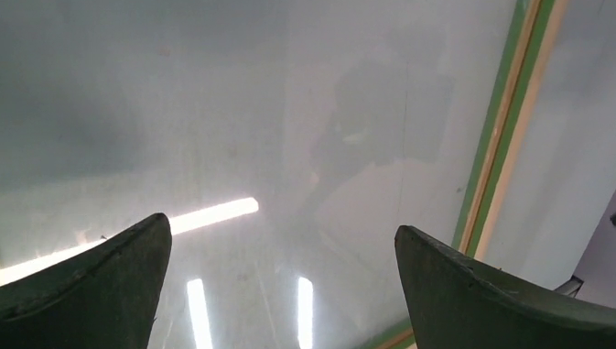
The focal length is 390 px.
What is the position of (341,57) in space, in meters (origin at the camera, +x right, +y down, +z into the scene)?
(0.016, -0.056, 0.191)

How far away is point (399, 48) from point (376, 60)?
0.053 feet

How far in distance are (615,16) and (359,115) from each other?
262mm

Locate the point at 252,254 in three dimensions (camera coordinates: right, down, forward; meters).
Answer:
(-0.031, 0.043, 0.212)

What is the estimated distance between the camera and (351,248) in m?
0.261

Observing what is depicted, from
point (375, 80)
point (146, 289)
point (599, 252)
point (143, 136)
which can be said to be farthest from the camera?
point (599, 252)

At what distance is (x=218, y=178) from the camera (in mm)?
179

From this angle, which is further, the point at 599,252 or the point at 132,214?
the point at 599,252

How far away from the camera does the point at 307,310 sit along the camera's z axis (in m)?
0.262

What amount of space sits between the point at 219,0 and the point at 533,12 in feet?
0.692

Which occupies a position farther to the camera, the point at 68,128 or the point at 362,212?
the point at 362,212

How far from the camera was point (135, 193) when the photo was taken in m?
0.159

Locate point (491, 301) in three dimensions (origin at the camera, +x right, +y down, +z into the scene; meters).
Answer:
(0.037, 0.026, 0.082)

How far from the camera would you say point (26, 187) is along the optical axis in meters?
0.134

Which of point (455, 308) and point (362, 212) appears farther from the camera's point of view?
point (362, 212)

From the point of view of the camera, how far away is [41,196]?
5.45 inches

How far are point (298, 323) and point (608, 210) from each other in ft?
1.806

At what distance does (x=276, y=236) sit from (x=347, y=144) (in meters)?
0.064

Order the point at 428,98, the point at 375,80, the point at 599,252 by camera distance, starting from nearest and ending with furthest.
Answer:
the point at 375,80
the point at 428,98
the point at 599,252

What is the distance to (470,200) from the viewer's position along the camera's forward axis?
323 millimetres

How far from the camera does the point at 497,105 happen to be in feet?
0.929

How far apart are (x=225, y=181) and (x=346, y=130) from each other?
0.235ft

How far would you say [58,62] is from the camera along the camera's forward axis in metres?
0.125
